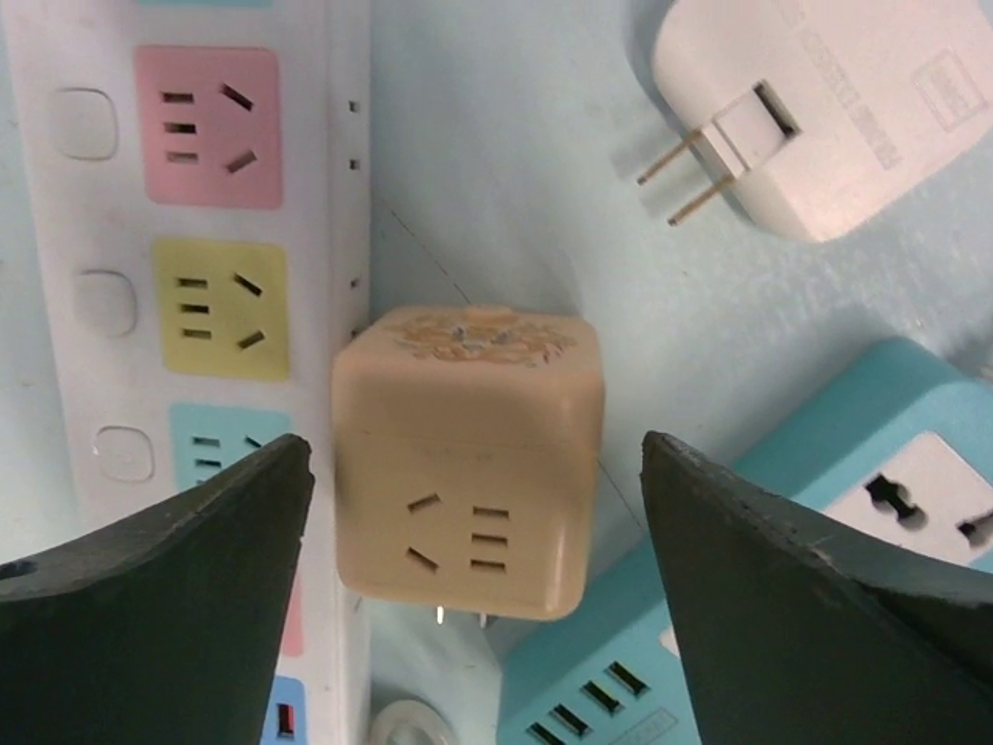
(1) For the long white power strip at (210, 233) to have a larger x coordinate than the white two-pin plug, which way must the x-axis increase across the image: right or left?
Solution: left
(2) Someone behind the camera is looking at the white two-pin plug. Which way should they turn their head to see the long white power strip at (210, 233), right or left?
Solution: left
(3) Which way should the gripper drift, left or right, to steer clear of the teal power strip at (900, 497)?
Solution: left
